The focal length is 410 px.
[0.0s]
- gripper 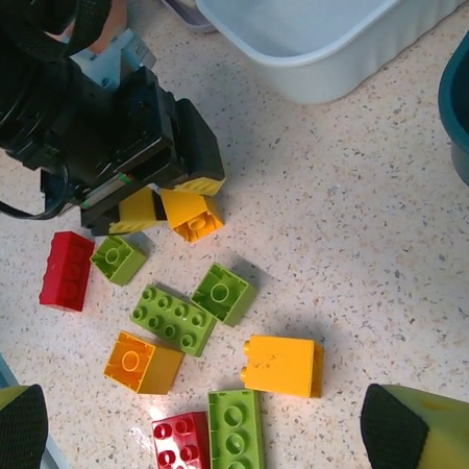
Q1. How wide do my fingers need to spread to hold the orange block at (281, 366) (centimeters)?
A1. 3.1

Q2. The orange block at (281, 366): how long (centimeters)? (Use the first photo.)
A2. 4.6

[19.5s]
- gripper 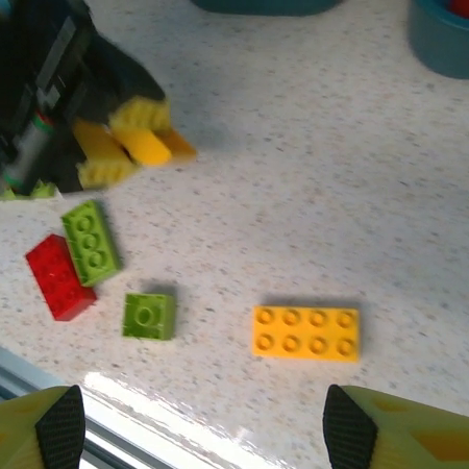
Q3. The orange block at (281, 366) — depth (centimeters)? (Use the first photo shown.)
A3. 23.2

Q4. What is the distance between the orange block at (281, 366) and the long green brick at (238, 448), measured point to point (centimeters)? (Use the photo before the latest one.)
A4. 6.4

